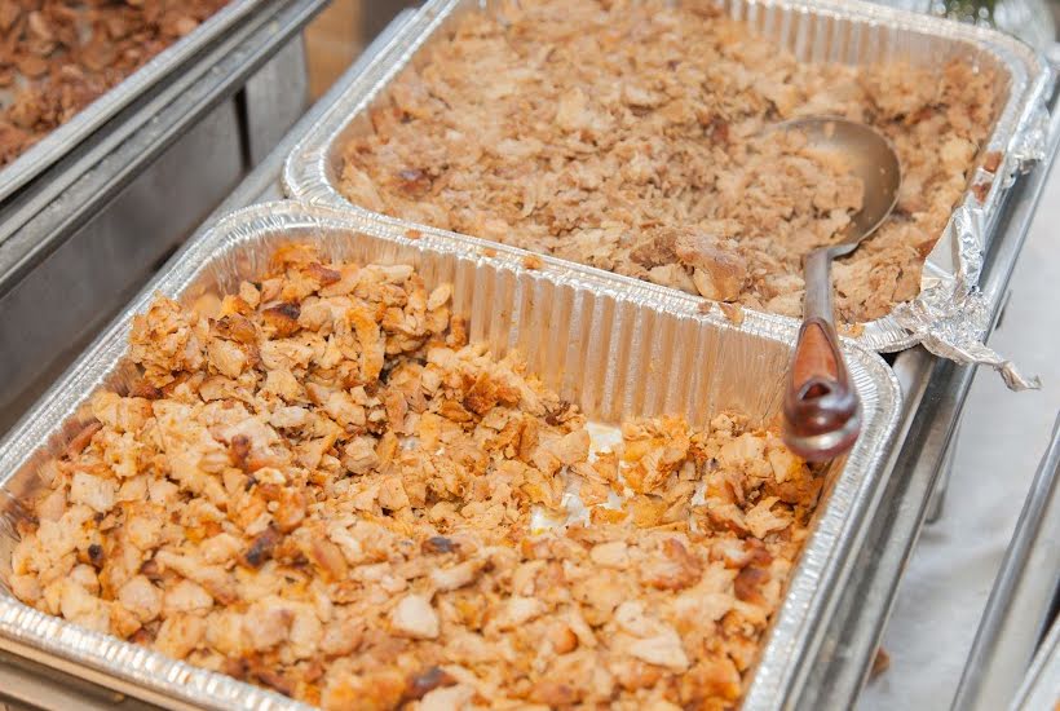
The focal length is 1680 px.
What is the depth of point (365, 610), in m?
0.80
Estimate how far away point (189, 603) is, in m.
0.81
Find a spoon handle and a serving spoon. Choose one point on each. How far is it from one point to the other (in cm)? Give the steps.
Spoon handle: pixel (820, 376), depth ~ 83.1 cm
Serving spoon: pixel (818, 339), depth ~ 87.1 cm
Gap in the image plane ~ 2.0 cm
Depth gap = 87.1 - 83.1 = 4.0 cm
Distance = sqrt(gap in the image plane**2 + depth gap**2) = sqrt(2.0**2 + 4.0**2) = 4.5 cm
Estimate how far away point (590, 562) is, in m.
0.83
